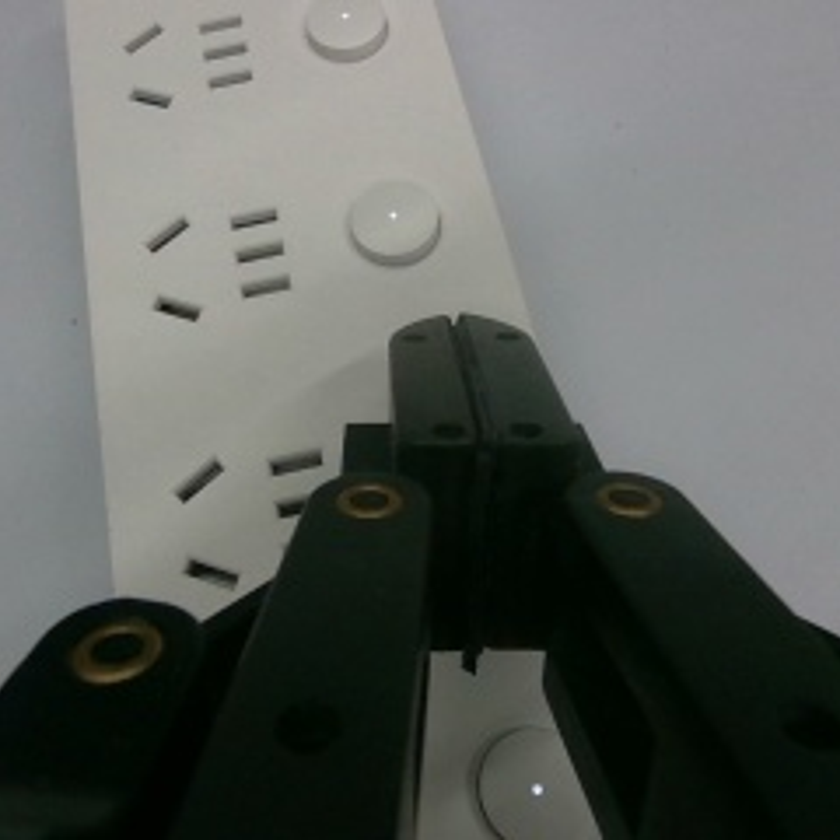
Prompt: Which way should a virtual pan shift the view, right or left, so that the strip drifts toward the centre?
Response: left

Prompt: After a 180-degree roll of the camera about its lens axis, is the round white switch button @ x=393, y=218 pictured to the right or left of the strip?
Response: left

